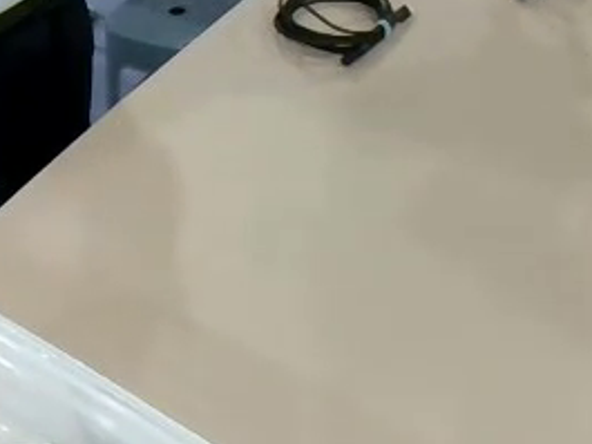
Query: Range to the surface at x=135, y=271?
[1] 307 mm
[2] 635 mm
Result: [2]
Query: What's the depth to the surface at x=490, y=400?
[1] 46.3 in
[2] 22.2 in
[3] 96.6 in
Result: [2]
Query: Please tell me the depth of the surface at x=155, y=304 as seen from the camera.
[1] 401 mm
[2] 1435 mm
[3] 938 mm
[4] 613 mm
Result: [4]
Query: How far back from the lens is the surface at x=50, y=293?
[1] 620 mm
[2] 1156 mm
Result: [1]
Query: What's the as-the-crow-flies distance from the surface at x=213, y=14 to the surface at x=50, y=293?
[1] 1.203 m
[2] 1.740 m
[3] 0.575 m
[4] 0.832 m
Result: [1]
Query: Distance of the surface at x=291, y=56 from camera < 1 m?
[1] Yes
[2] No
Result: [1]
